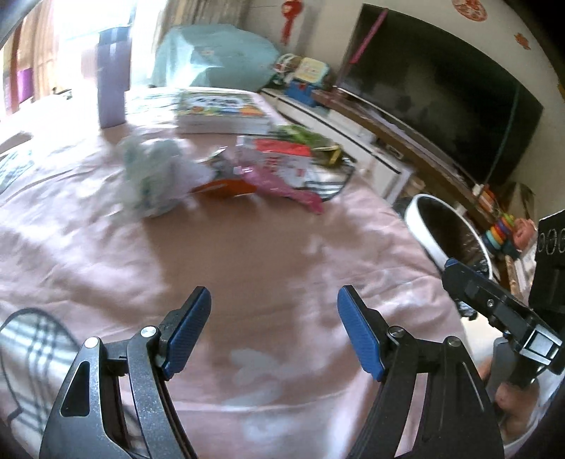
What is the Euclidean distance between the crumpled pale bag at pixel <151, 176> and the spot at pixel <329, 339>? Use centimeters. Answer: The segment joining the crumpled pale bag at pixel <151, 176> and the spot at pixel <329, 339> has a length of 19.0 cm.
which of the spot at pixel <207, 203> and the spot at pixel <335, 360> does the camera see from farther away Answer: When the spot at pixel <207, 203> and the spot at pixel <335, 360> are compared by camera distance, the farther is the spot at pixel <207, 203>.
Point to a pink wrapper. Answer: <282, 187>
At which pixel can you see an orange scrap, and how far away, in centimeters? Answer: <226, 187>, 20.4 cm
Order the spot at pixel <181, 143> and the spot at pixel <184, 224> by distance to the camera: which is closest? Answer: Comparing the spot at pixel <181, 143> with the spot at pixel <184, 224>, the nearer to the camera is the spot at pixel <184, 224>.
